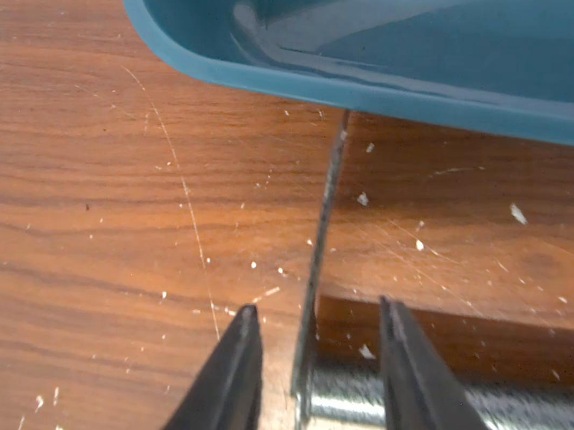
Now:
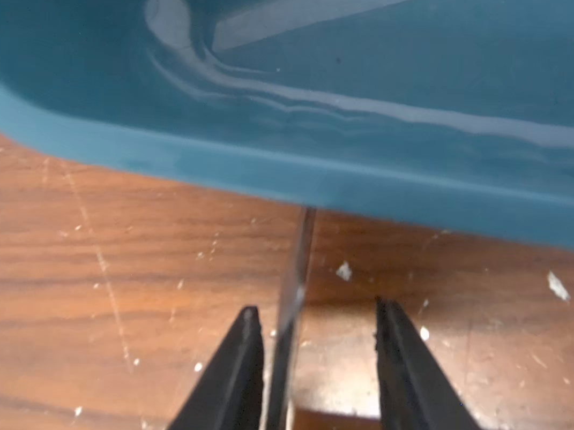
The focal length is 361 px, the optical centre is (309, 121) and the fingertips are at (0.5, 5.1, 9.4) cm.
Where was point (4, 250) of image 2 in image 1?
[114, 178]
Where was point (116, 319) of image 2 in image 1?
[194, 230]
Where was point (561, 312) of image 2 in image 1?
[520, 232]
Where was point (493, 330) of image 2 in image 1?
[470, 243]
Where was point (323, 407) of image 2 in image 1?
[343, 295]
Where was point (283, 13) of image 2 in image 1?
[325, 13]
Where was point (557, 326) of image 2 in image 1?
[516, 242]
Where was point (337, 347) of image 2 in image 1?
[355, 253]
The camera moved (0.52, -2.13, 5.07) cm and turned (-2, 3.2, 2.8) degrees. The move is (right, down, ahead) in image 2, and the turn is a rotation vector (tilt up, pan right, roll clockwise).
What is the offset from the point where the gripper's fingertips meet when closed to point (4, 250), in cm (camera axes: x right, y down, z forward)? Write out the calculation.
In image 1: (114, 178)
Lens distortion: small
Corrected for the turn = (114, 178) rotated by (2, -3.2, -2.8) degrees = (91, 177)
Parallax in x = 91 - 4 = 87 px
Pixels from centre = 91 - 309 = -218 px
Depth = (focal length * move right - pixels from centre * move ahead) / parallax = (361 * 0.52 - (-218) * 5.07) / 87 = (187.72 - (-1105.26)) / 87 = 1292.98 / 87 = 14.9 cm
Right of the camera ~ -12.7 cm
Down from the camera ~ 5.0 cm
Offset = (right, down, depth) - fingertips = (-12.7, 5.0, 14.9) - (0.5, 5.1, 9.4) = (-13.2, -0.1, 5.5) cm
Would closing now pinch that exact spot? no
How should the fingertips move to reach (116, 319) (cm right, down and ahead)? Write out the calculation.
In image 1: (194, 230)
Lens distortion: small
Corrected for the turn = (194, 230) rotated by (2, -3.2, -2.8) degrees = (178, 224)
Parallax in y = 224 - 319 = -95 px
Pixels from centre = 224 - 121 = 103 px
Depth = (focal length * move down - pixels from centre * move ahead) / parallax = (361 * (-2.13) - 103 * 5.07) / (-95) = (-768.93 - 522.21) / (-95) = -1291.14 / (-95) = 13.6 cm
Right of the camera ~ -7.4 cm
Down from the camera ~ 7.0 cm
Offset = (right, down, depth) - fingertips = (-7.4, 7.0, 13.6) - (0.5, 5.1, 9.4) = (-7.9, 1.9, 4.2) cm
Would closing now pinch that exact spot? no
